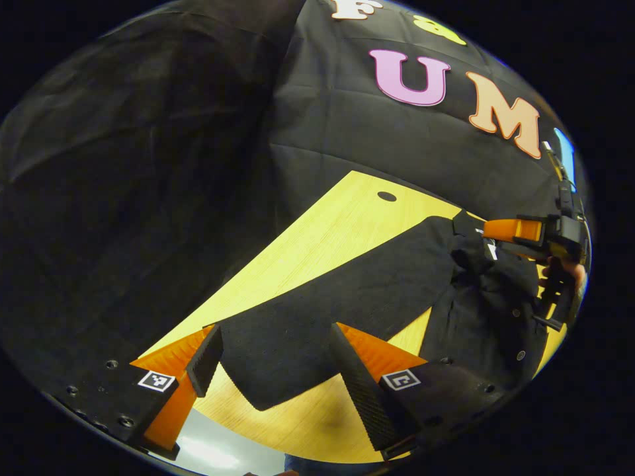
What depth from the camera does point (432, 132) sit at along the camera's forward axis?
22.90 inches

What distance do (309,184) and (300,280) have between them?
694 millimetres

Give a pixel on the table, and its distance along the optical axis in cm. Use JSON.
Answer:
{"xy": [331, 232], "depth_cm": 34.7}

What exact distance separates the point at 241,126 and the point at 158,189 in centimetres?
37.3

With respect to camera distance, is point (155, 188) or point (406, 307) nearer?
point (406, 307)

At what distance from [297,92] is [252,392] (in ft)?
3.24

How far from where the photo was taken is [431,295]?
259 millimetres

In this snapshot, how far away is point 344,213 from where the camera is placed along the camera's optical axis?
40.0 centimetres

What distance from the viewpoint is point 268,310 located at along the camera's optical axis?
0.21m

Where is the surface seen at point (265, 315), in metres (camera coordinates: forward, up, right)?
(0.205, -0.094, -0.053)

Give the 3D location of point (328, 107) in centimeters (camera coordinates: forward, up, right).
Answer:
(68.1, 58.2, 7.3)

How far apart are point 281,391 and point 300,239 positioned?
0.24 m

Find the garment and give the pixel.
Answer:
(470, 311)

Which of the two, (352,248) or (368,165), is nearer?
(352,248)

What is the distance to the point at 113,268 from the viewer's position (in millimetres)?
255

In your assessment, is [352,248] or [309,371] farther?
[352,248]

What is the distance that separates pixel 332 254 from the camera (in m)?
0.30

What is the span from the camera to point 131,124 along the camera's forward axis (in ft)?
0.66

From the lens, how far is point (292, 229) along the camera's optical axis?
339 mm
